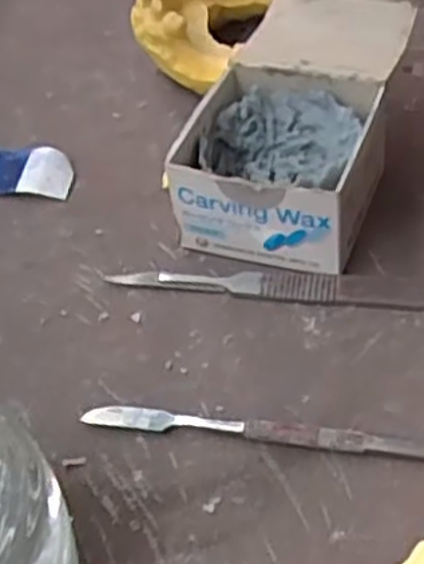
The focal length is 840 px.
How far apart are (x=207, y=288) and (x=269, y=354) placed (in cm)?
3.1

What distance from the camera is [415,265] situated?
25.6 cm

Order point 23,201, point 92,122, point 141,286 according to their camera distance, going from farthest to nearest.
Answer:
point 92,122 > point 23,201 > point 141,286

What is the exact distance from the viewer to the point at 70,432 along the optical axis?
0.229m

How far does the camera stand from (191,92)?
1.076 feet

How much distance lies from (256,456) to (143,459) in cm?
2.9

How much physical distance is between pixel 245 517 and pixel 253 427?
0.024 metres

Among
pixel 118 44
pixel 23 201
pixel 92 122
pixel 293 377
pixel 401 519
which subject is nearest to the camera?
pixel 401 519

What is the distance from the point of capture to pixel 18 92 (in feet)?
1.134

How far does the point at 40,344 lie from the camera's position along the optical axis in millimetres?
252

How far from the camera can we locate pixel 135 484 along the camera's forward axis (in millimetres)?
215

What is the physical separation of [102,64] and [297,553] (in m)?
0.226

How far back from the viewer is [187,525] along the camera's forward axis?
0.206 metres

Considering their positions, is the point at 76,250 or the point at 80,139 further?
the point at 80,139

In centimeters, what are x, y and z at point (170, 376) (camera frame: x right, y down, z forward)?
(-1.2, 2.7, 23.9)

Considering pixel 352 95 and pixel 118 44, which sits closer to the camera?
pixel 352 95

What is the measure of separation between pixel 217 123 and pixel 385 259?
0.230 ft

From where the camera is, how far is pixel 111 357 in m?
0.246

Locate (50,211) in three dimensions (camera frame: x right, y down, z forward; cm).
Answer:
(-5.6, -2.4, 29.2)

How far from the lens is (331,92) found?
27.1 centimetres

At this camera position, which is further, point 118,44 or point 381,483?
point 118,44

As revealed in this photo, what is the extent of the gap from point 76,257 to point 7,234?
28mm

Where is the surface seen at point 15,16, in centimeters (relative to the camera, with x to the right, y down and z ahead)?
(-9.0, -12.2, 38.5)
